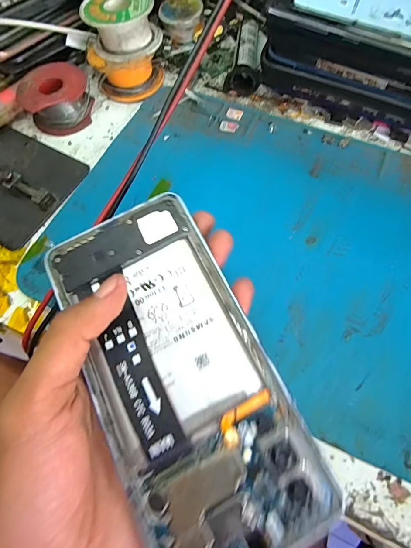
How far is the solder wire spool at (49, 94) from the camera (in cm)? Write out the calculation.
Edge pixels: (15, 100), (94, 100)
True size ≈ 6.3 cm
Size in pixels = 94 − 15 = 79 px
Focal length ≈ 350 px
Depth = focal length × true size ÷ size in pixels = 350 × 6.3 ÷ 79 = 27.9 cm
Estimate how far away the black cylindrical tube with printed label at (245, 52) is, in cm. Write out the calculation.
Edge pixels: (255, 21), (235, 96)
True size ≈ 6.5 cm
Size in pixels = √((255 − 235)² + (96 − 21)²) = 78 px
Depth = focal length × true size ÷ size in pixels = 350 × 6.5 ÷ 78 = 29.2 cm
